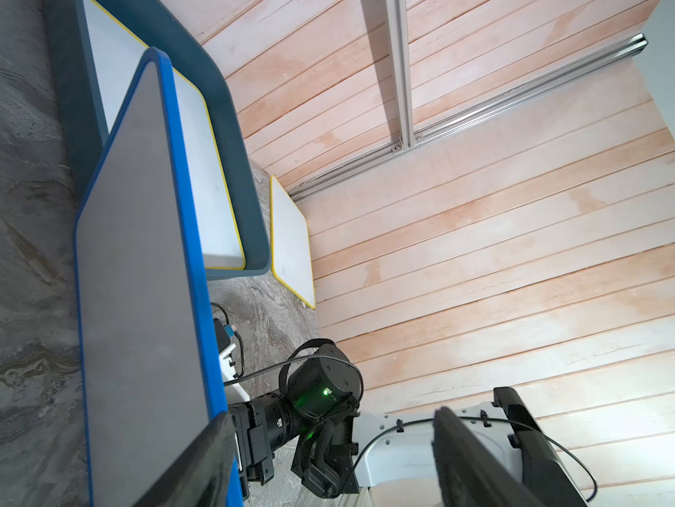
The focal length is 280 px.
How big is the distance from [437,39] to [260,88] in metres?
0.360

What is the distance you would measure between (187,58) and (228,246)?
0.280 metres

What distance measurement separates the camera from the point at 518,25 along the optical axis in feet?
1.942

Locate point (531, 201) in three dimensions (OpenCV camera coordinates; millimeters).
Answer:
(497, -124, 736)

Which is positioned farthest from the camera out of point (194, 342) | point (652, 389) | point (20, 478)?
point (652, 389)

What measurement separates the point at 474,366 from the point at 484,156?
1.704 feet

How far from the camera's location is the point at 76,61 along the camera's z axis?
26.2 centimetres

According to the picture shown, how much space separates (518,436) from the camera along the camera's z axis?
0.305 meters

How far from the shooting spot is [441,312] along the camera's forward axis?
0.760 metres

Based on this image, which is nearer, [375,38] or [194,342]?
[194,342]

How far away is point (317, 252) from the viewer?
2.894 ft

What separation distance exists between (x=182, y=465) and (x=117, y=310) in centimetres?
15.4

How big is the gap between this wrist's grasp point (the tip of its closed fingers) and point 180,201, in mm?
115

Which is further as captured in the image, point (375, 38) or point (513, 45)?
point (513, 45)

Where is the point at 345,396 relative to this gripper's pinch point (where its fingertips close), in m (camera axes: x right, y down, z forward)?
(0.010, 0.090, 0.205)

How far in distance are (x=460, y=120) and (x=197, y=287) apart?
33.23 inches

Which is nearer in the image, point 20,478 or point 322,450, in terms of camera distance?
point 20,478

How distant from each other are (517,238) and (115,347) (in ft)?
2.703

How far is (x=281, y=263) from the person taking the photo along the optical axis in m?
0.630

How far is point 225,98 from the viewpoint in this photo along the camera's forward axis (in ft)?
1.589

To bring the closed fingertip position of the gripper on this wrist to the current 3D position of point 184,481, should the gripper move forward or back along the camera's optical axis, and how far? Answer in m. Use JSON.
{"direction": "back", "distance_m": 0.030}

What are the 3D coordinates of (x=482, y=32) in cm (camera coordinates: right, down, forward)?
(29.0, -41.5, 58.3)

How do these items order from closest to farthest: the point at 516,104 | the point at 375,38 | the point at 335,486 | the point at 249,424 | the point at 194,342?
the point at 194,342
the point at 249,424
the point at 335,486
the point at 375,38
the point at 516,104

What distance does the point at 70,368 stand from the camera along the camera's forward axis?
0.219 m

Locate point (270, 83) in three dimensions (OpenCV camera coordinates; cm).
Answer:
(-12.8, -30.2, 54.5)

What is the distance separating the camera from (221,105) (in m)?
0.485

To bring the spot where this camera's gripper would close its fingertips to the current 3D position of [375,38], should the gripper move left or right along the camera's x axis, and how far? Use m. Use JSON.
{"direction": "right", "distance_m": 0.070}
